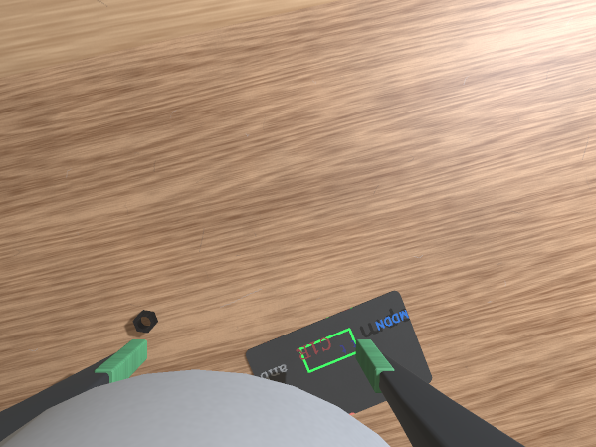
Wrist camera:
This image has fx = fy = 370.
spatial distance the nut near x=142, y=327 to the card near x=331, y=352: 0.097 meters
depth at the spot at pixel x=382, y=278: 0.190 meters
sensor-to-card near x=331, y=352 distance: 0.190 meters
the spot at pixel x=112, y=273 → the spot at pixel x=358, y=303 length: 0.125 meters
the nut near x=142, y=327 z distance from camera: 0.181 meters
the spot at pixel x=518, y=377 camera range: 0.197 meters
